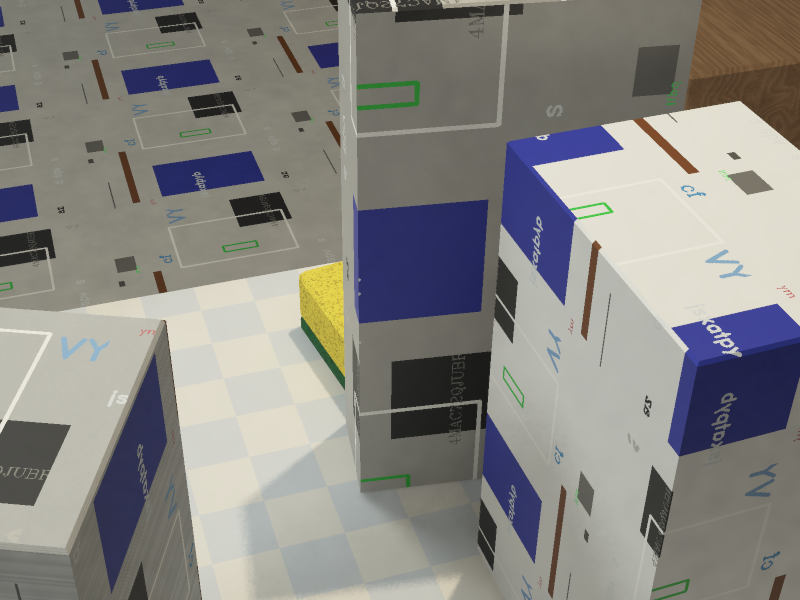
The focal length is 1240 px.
From the viewpoint of this photo, the point at 225,187 is 213.6 cm away.
From the viewpoint of this photo, the point at 224,531 is 42.1 cm away.
From the viewpoint of this photo, the point at 124,253 is 197.5 cm away.
From the viewpoint of this photo, the point at 27,292 is 189.0 cm away.
From the viewpoint of this photo, the point at 578,503 is 32.4 cm away.
From the viewpoint of this photo, the point at 507,459 is 37.0 cm away.
